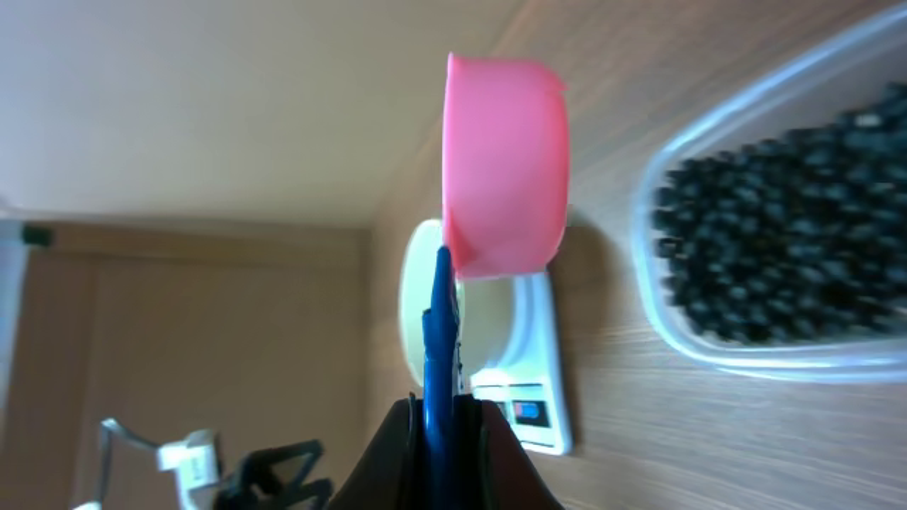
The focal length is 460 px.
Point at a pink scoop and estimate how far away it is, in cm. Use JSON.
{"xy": [505, 155], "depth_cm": 12.6}
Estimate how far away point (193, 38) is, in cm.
54.3
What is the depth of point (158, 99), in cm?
65.5
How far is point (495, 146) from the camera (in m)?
0.126
